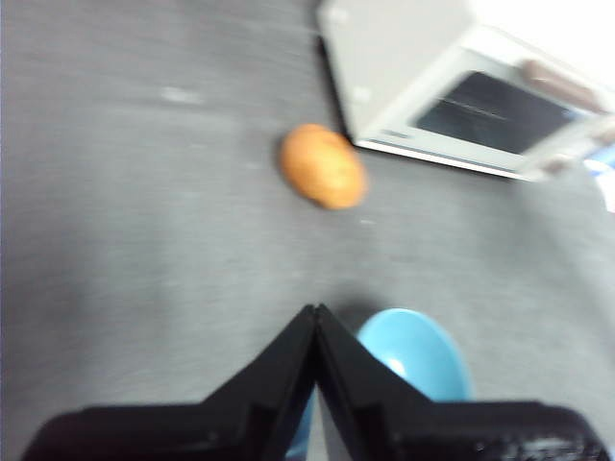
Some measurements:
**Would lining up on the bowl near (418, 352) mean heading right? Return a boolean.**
True

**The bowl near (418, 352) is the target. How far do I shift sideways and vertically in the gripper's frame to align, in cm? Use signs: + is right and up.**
(9.2, -17.1)

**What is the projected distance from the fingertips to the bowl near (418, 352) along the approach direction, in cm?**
22.6

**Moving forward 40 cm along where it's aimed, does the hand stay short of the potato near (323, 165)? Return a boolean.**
False

